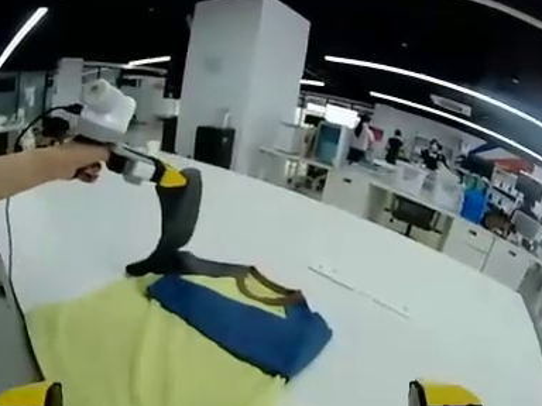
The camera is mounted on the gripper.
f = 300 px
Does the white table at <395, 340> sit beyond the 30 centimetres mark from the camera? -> Yes
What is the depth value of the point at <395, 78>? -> 545 centimetres
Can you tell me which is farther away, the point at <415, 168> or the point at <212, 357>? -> The point at <415, 168>
